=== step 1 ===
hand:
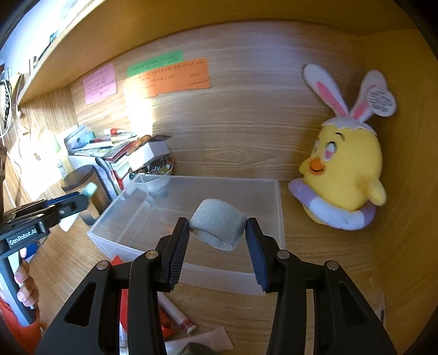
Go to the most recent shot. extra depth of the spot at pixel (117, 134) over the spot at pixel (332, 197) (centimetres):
17
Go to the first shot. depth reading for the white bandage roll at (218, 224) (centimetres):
11
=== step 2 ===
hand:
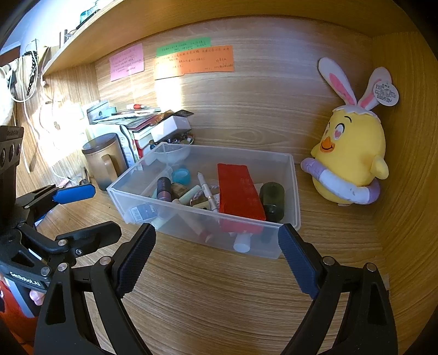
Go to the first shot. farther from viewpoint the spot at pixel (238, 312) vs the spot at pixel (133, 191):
spot at pixel (133, 191)
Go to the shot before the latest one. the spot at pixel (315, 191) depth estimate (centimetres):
21
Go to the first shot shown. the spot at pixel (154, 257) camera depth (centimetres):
7
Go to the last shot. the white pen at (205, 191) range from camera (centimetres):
28
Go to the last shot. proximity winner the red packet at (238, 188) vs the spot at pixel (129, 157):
red packet at (238, 188)
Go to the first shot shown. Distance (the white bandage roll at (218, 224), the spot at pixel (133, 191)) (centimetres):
24
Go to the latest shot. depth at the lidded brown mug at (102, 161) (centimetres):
29
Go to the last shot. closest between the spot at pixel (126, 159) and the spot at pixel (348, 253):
spot at pixel (348, 253)
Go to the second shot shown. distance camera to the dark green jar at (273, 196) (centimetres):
24
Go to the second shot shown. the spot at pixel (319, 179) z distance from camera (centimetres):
22
